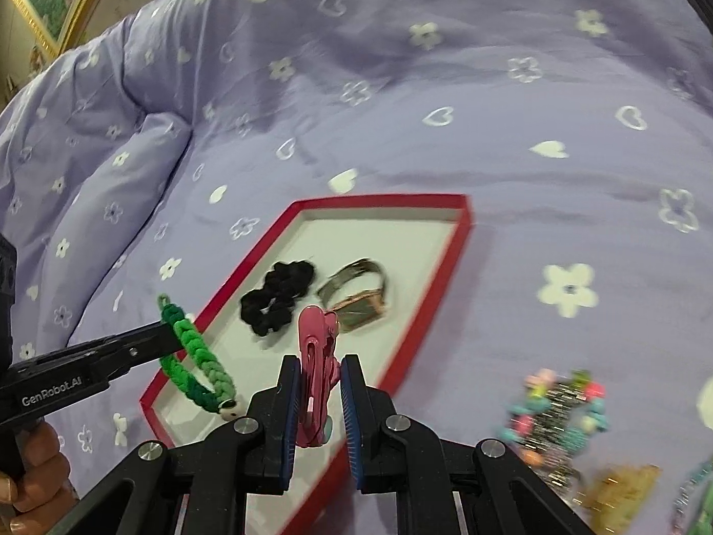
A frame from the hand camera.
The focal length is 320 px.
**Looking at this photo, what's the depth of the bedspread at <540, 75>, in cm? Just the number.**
24.9

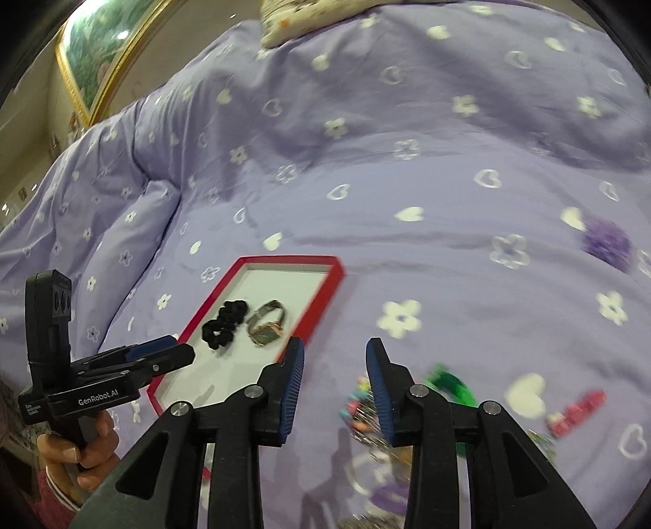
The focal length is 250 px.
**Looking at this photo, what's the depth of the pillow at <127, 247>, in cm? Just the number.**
55.6

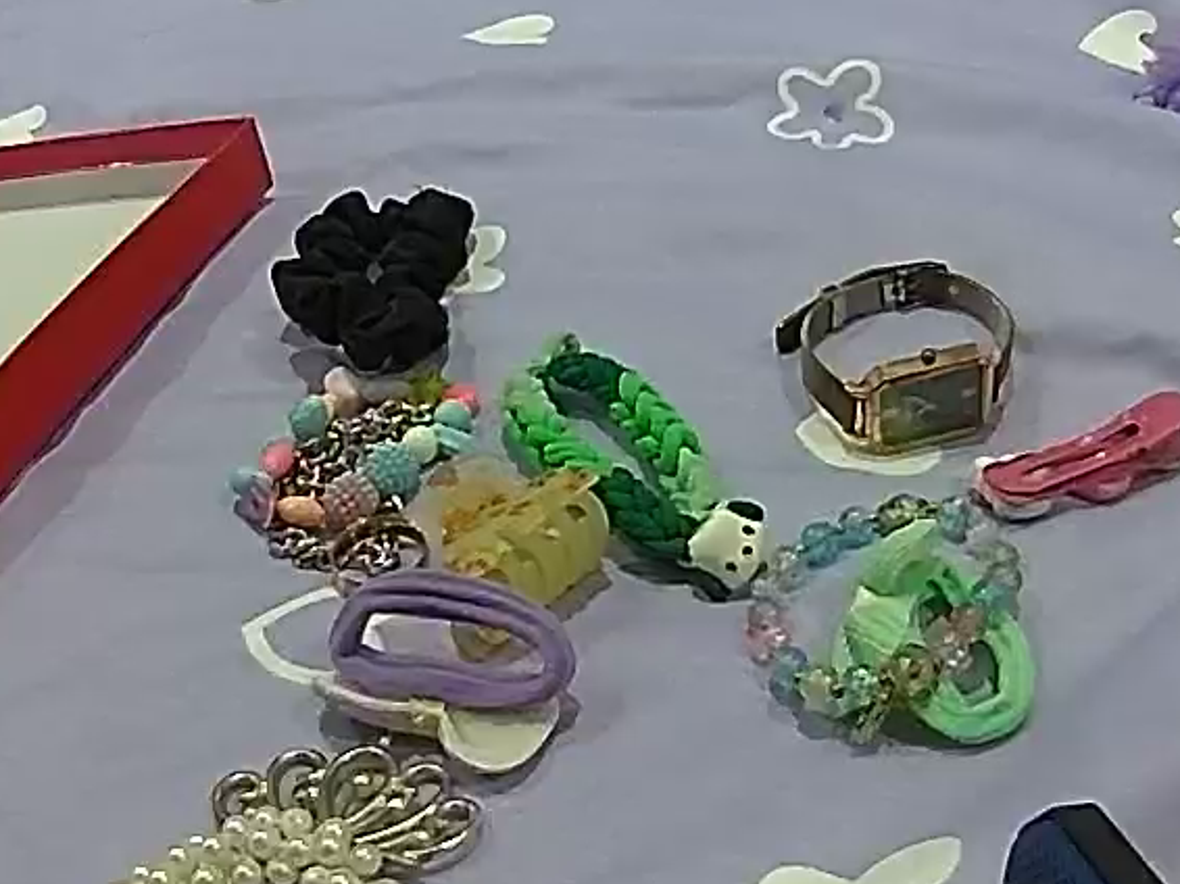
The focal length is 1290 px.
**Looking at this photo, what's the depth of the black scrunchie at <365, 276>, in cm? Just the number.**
36.9

